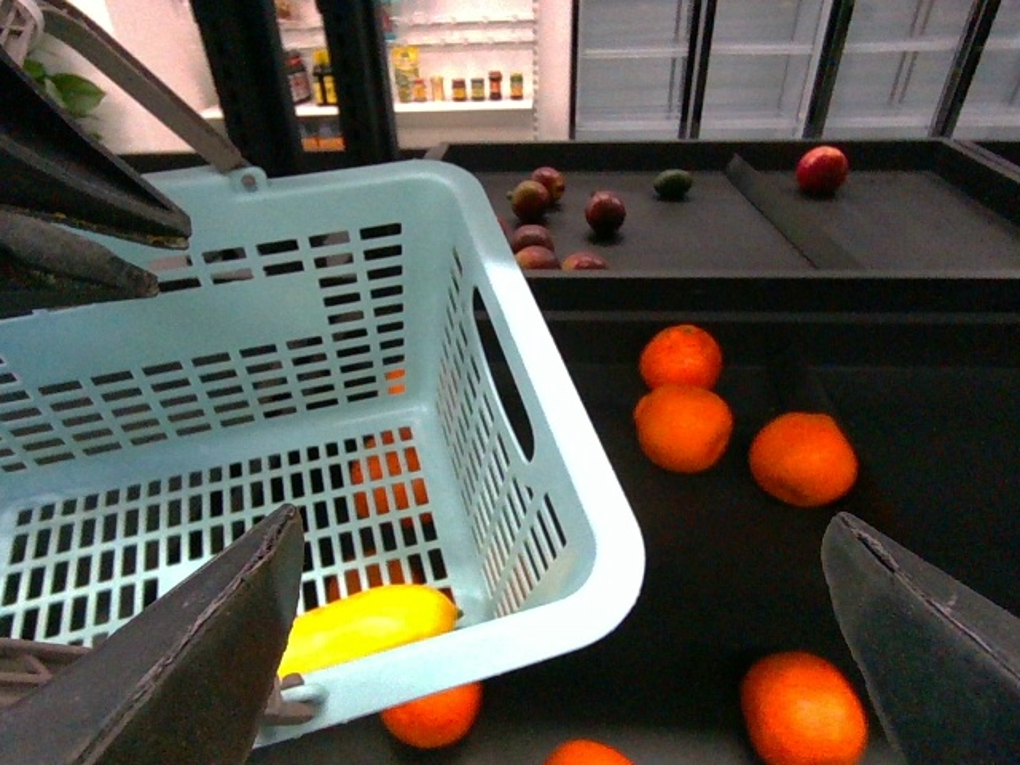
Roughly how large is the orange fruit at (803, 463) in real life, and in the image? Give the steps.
Actual size ≈ 9.1 cm
Edge pixels: (803, 413), (803, 506)
Size in the image = 506 − 413 = 93 px
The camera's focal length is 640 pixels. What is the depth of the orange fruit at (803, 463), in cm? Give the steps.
Distance from the camera = focal length × actual size / size in the image = 640 × 9.1 / 93 = 62.6 cm
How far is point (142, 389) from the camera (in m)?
0.399
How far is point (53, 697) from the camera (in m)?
0.062
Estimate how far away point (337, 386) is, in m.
0.446
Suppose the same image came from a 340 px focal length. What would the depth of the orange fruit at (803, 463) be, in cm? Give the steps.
Distance from the camera = focal length × actual size / size in the image = 340 × 9.1 / 93 = 33.3 cm
